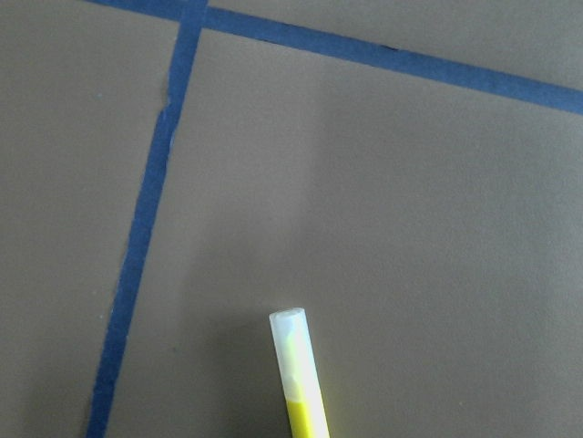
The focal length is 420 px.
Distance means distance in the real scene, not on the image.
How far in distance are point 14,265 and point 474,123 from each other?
0.219 meters

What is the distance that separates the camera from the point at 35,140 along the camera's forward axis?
0.633 feet

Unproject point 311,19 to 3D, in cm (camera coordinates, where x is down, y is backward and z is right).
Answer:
(-8.9, -19.0, 0.9)

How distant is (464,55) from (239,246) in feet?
0.436

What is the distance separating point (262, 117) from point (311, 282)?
0.078 m

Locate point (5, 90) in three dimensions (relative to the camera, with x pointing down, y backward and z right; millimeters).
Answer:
(-58, -193, -132)

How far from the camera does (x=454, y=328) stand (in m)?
0.190

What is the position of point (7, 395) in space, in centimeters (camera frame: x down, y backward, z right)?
(8.2, -19.3, -13.1)

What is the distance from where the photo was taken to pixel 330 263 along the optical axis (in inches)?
7.50

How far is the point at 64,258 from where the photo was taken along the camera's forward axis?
19.3cm

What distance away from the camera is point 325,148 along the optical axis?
190 millimetres

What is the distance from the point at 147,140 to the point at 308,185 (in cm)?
7.6

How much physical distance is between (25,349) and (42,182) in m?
0.077

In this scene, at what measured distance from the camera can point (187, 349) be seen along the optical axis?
0.191 m

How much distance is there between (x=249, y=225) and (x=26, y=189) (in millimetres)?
104

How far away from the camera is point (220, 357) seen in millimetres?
191

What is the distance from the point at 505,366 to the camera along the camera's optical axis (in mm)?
189

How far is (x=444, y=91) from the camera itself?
18.9 cm
